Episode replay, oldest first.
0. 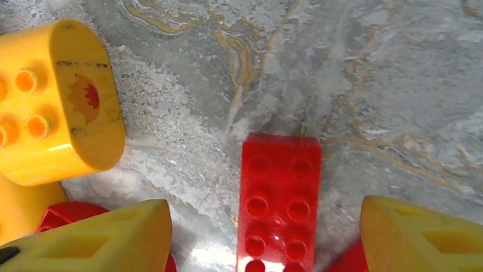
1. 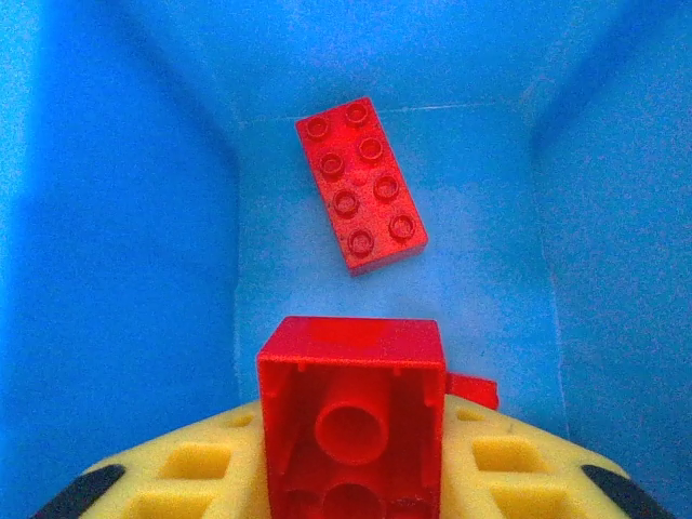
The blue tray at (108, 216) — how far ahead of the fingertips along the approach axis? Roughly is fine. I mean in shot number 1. About 2 centimetres
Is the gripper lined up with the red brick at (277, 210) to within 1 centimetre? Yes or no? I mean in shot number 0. No
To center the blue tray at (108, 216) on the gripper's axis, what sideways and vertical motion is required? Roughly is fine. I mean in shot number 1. Left 5 centimetres and up 4 centimetres
